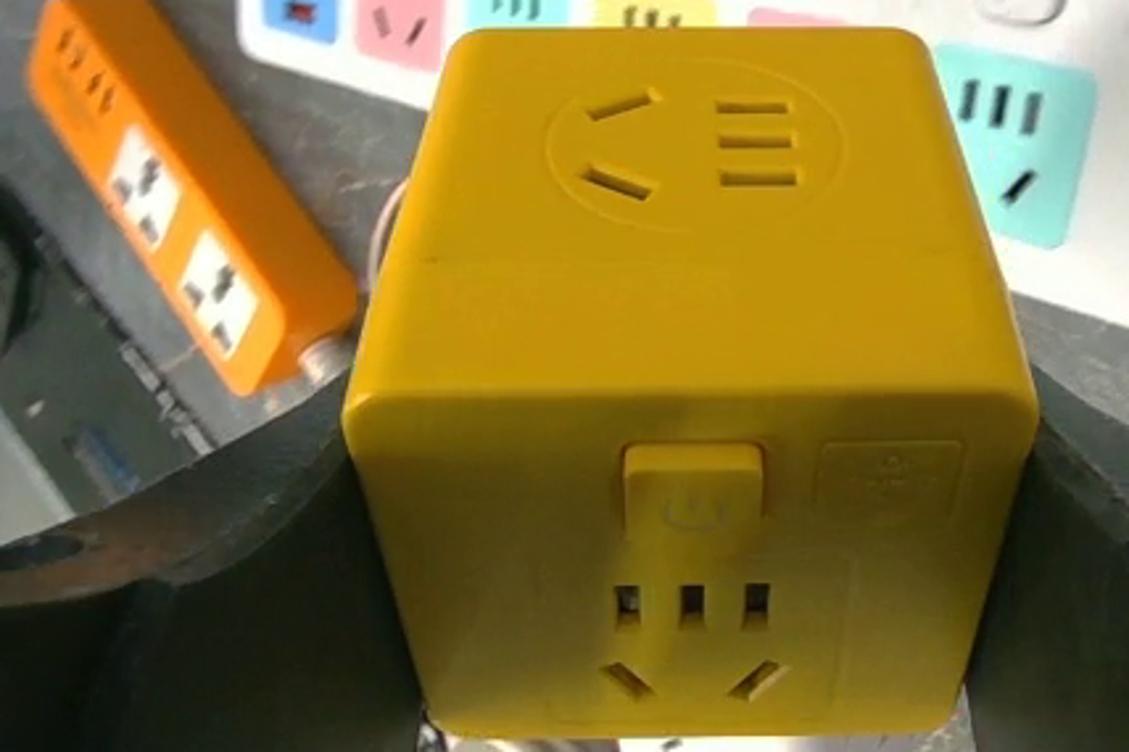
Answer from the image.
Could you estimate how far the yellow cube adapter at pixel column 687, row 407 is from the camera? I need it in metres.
0.093
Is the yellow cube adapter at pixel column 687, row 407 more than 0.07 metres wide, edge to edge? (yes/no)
no
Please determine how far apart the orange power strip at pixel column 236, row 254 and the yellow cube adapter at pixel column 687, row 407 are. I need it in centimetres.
31.6
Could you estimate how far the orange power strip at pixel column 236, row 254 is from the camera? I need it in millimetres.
370
